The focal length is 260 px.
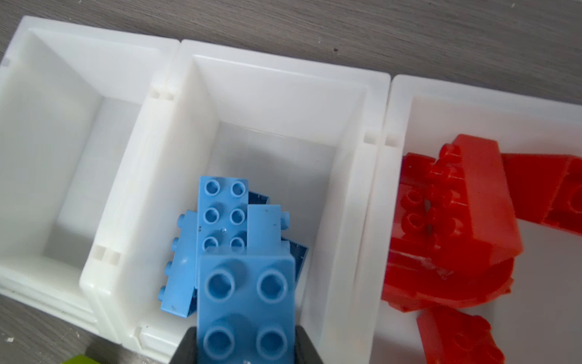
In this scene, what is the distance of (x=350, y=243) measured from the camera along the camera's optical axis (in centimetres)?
12.4

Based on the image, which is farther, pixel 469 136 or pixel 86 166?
pixel 86 166

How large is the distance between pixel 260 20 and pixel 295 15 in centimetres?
3.3

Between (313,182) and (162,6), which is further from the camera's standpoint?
(162,6)

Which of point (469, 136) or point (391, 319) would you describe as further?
point (391, 319)

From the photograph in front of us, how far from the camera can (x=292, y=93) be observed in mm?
161

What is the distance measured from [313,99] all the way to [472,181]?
3.57 inches

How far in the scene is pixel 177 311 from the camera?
152 millimetres

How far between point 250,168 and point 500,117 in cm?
15.0

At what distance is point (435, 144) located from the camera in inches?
6.91

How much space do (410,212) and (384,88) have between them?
70 mm

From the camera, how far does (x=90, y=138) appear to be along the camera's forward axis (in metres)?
0.212

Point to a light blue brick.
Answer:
[245,298]

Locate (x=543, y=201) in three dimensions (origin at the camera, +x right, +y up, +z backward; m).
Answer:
(0.117, -0.009, -0.145)

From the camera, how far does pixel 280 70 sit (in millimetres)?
145

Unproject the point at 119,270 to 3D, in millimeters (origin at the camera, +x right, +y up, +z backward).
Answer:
(-87, -42, -116)

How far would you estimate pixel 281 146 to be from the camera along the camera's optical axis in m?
0.215

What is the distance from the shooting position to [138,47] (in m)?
0.148
